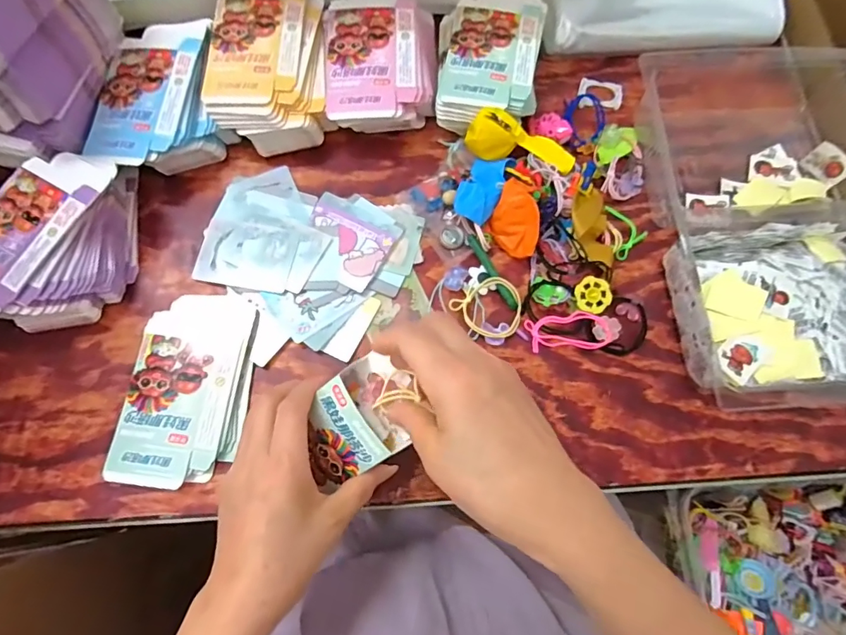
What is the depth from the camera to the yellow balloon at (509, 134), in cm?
43.8
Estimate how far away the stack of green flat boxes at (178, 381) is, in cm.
39.1
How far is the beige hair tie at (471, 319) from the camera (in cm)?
41.4
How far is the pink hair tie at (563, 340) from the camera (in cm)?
41.1
